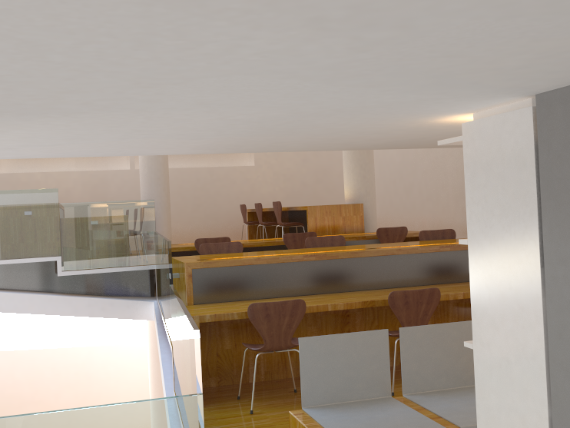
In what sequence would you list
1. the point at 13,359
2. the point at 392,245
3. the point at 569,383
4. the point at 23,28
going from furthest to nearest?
the point at 13,359
the point at 392,245
the point at 569,383
the point at 23,28

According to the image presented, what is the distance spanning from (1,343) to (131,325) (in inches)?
82.8

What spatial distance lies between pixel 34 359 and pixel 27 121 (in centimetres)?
1019

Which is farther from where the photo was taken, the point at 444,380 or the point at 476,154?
the point at 444,380

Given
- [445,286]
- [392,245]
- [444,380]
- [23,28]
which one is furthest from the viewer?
[392,245]

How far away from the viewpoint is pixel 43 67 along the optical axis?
118 centimetres

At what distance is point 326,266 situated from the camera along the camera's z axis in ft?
17.4

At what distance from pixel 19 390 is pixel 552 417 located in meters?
10.7

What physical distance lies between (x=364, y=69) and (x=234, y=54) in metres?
0.31

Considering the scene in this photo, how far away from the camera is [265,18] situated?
0.96m

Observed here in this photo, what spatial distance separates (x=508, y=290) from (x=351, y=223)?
6.80 m

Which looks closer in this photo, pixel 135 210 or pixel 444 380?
pixel 444 380

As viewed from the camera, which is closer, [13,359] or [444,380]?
[444,380]

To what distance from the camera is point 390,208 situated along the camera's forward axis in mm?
12085

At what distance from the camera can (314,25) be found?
101 cm

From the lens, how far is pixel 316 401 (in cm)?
323

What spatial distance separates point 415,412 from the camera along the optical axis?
3.09 metres

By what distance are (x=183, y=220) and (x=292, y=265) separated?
22.4 ft

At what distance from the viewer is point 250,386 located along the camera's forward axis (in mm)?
4972

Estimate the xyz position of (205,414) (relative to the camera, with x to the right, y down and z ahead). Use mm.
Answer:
(-504, 1270, 4320)

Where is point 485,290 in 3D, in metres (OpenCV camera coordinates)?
(0.61, 0.23, 2.09)

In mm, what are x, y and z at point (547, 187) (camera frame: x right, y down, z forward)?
(680, -68, 1794)

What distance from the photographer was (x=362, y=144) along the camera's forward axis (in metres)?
3.07
